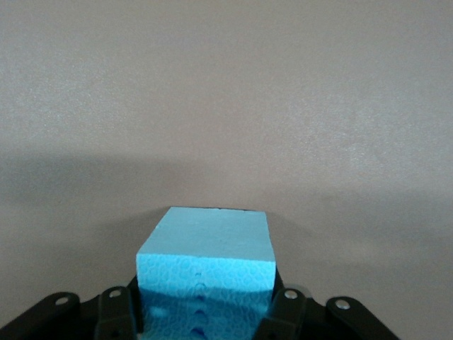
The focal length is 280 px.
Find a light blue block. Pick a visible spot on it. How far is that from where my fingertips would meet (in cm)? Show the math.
Where the fingertips would meet: at (211, 276), depth ~ 16.4 cm
Light blue block: at (207, 260), depth ~ 11.1 cm
Ahead = object depth - fingertip depth = 11.1 - 16.4 = -5.3 cm
Right of the fingertips ~ 0.2 cm
Down from the fingertips ~ -2.7 cm
Total distance = sqrt(ahead**2 + right**2 + down**2) = sqrt((-5.3)**2 + 0.2**2 + (-2.7)**2) = 6.0 cm
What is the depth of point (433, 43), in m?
0.17
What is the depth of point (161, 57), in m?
0.17
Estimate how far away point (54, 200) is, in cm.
17.4
